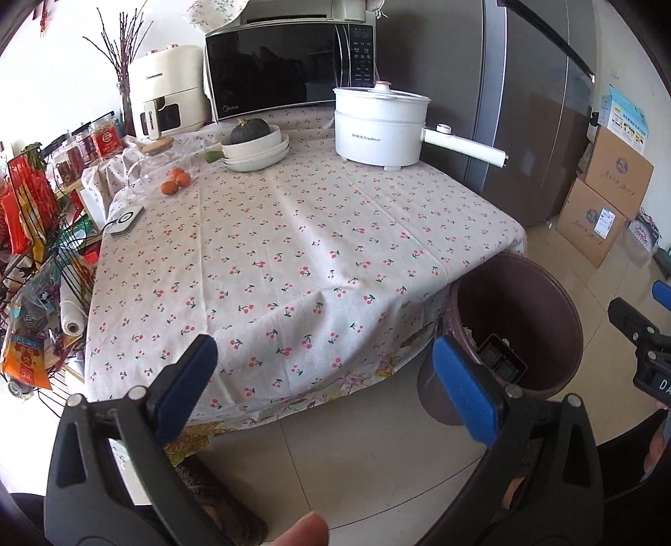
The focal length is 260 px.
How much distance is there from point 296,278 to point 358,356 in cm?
13.0

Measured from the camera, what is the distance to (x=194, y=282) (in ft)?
1.05

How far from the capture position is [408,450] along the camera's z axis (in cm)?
40.0

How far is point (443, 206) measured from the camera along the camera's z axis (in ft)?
1.41

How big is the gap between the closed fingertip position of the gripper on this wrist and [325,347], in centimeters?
16.2

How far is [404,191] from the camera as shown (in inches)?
18.51

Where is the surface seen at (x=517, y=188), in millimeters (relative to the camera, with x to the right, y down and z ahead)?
(612, -241, 623)

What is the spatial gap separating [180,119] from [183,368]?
2.482ft

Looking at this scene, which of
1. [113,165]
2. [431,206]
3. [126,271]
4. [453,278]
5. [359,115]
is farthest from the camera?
[113,165]

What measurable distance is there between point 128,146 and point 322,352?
812mm

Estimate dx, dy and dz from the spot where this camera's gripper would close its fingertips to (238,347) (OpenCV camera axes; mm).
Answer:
(-89, 51, 118)

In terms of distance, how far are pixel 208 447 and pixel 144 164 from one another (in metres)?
0.65

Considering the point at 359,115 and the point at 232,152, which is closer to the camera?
the point at 359,115

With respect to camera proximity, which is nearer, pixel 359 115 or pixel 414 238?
pixel 414 238

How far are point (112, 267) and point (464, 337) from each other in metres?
0.56

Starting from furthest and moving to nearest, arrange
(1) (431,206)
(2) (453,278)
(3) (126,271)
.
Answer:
(1) (431,206), (3) (126,271), (2) (453,278)

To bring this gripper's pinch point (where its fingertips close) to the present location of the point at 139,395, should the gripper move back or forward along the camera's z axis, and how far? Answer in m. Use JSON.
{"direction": "back", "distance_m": 0.070}

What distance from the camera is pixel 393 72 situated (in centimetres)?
72.4

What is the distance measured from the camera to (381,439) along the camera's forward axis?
0.42m

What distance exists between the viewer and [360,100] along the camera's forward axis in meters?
0.46

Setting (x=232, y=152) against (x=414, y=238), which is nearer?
(x=414, y=238)

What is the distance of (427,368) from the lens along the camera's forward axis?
443mm

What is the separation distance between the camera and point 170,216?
17.51 inches

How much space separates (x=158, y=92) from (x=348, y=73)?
1.740 feet

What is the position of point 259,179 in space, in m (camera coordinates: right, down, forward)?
(-0.142, -0.185, 0.533)

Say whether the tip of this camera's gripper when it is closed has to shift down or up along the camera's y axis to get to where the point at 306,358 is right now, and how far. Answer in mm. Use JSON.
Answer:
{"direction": "down", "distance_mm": 72}

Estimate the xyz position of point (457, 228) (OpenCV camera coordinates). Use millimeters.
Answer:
(215, -58, 376)
